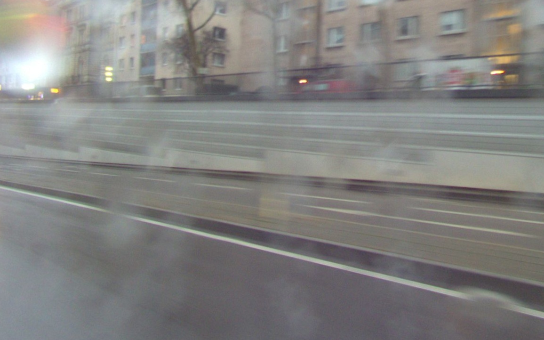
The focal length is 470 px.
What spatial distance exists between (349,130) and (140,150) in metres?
15.8

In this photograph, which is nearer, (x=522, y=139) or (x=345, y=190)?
(x=522, y=139)

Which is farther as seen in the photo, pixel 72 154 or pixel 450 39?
pixel 72 154

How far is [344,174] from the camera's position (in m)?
16.9

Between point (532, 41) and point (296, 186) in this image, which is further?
point (532, 41)

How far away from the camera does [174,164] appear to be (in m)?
25.8

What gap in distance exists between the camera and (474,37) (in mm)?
26557

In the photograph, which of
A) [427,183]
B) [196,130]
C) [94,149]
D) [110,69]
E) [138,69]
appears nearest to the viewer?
[427,183]

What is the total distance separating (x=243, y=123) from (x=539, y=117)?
41.8ft

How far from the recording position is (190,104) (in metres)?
24.5

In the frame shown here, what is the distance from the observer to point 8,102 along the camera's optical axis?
158 ft

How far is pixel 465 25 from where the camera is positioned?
89.6ft

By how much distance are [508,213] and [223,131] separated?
1369 cm

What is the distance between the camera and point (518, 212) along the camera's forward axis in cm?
1236

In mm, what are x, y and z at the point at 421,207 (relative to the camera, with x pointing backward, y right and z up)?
(-14626, 4749, -1179)

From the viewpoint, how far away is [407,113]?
14970 millimetres

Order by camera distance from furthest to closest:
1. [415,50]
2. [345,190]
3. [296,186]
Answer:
[415,50], [296,186], [345,190]

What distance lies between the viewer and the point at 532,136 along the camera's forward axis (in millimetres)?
12069

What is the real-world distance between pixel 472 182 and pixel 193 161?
1483 cm

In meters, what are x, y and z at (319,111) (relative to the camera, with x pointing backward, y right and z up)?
(-17.88, 1.85, 2.19)

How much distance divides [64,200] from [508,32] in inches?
956

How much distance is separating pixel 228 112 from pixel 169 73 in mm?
34478

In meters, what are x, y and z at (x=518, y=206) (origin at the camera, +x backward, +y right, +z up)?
(-12.34, 6.76, -0.99)
